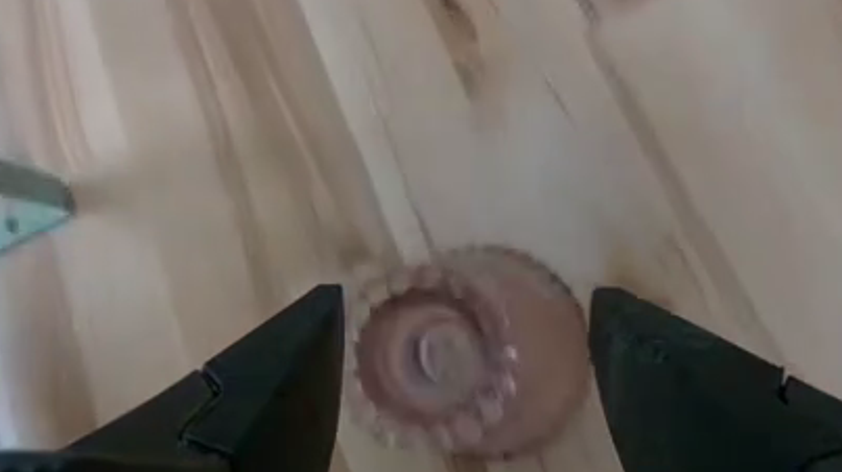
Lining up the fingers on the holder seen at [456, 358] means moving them 0 centimetres to the left and 2 centimetres down.
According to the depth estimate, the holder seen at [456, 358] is 14 centimetres from the camera.
